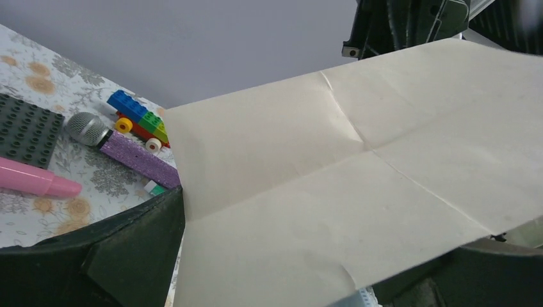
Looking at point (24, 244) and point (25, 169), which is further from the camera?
point (25, 169)

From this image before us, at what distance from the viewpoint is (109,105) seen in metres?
0.542

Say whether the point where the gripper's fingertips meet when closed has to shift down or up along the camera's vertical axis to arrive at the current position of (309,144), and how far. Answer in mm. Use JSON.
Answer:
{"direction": "up", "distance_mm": 24}

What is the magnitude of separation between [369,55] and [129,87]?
591 mm

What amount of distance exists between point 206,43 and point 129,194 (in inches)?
14.89

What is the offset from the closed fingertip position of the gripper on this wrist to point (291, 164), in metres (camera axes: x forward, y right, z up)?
(-0.018, 0.011, 0.015)

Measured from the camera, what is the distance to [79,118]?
0.417 m

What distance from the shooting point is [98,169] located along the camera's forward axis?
1.430 ft

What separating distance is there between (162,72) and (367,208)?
2.152 feet

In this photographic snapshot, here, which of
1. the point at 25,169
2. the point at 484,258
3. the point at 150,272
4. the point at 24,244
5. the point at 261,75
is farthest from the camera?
the point at 261,75

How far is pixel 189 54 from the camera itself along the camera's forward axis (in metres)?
0.636

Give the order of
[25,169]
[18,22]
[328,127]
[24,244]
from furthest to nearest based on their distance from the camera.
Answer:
[18,22]
[25,169]
[24,244]
[328,127]

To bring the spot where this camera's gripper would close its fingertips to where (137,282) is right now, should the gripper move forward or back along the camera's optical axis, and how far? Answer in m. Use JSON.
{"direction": "back", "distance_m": 0.056}

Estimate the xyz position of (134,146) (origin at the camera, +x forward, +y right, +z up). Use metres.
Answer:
(0.464, -0.235, 0.018)

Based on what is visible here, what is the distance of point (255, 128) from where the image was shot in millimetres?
142

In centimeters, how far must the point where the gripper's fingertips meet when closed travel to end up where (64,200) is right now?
35.8

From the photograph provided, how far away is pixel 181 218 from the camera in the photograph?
0.440ft

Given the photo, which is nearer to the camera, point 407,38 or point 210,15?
point 407,38

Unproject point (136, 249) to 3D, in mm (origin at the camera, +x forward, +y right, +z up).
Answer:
(92, -46, -31)

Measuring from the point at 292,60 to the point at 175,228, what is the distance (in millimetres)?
665

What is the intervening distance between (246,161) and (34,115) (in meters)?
0.440

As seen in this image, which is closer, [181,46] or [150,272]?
[150,272]

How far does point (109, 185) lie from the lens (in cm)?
43.2

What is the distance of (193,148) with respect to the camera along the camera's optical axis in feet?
0.458

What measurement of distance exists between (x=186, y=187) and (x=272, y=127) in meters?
0.052

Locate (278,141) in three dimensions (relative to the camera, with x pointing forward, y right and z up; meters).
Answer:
(0.136, 0.003, 0.008)

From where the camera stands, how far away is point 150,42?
59.5cm
